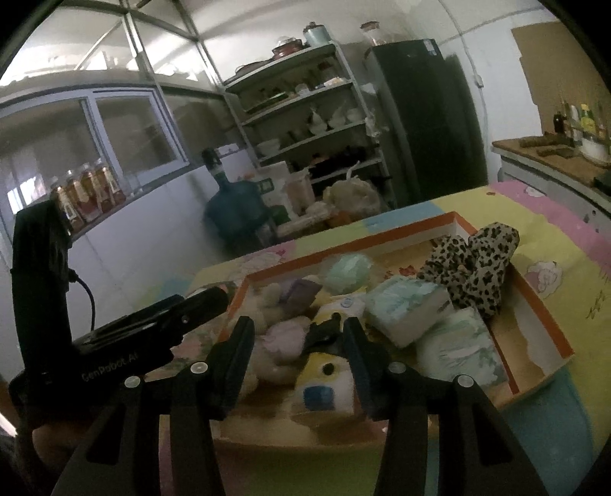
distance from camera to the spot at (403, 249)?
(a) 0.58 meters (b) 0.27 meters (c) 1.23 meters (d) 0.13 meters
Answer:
(b) 0.27 meters
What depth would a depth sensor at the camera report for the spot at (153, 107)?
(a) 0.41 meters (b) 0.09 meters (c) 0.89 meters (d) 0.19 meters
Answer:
(c) 0.89 meters
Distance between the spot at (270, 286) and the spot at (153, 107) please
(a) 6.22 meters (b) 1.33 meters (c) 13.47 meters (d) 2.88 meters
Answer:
(b) 1.33 meters
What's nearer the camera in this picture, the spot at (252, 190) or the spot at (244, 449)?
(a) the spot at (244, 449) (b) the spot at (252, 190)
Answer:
(a) the spot at (244, 449)
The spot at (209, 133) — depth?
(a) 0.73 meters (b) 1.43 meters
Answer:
(b) 1.43 meters
